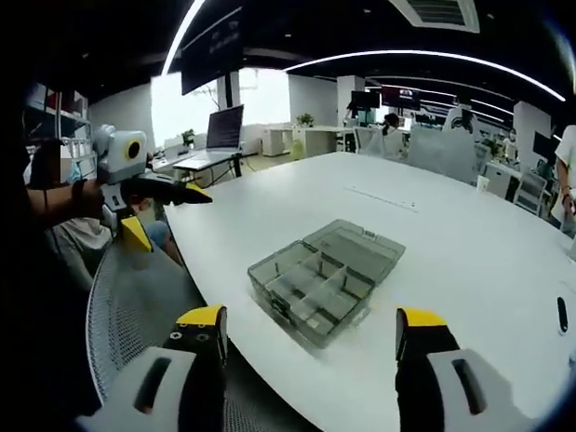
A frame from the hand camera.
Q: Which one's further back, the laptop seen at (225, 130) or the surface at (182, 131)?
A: The surface at (182, 131).
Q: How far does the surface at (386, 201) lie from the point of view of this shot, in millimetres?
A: Roughly 581 millimetres.
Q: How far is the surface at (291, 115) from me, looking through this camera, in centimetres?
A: Roughly 529.5 centimetres.
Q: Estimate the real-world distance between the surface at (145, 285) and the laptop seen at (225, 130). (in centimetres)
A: Roughly 93.4 centimetres.
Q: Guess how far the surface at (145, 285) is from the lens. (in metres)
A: Roughly 0.221 metres.
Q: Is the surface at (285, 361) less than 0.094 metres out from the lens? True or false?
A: False.
